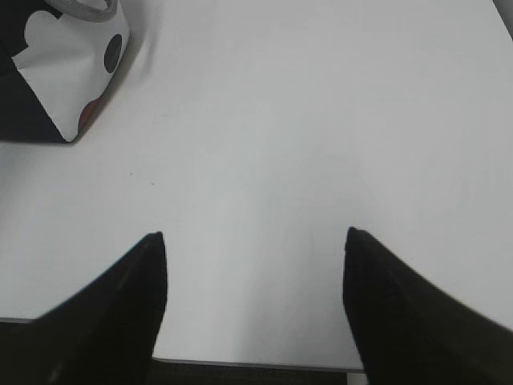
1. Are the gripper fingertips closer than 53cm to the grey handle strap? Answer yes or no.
yes
